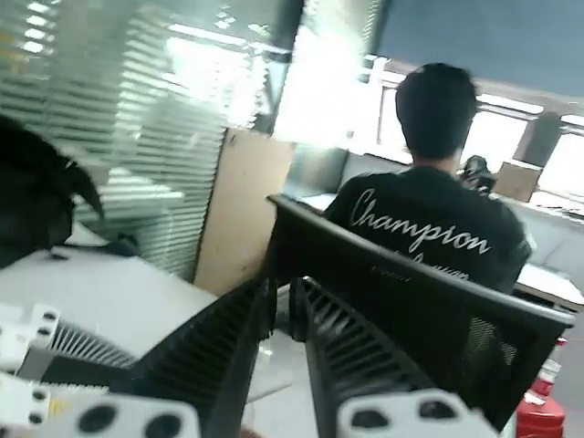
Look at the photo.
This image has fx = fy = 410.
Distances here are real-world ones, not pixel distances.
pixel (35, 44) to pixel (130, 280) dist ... 53cm
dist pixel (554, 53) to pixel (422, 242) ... 164cm
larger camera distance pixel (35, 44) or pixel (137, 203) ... Pixel (137, 203)
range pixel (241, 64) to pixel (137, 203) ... 55cm
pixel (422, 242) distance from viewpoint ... 88cm
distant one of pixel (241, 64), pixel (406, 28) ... Pixel (406, 28)
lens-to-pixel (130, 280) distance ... 69cm
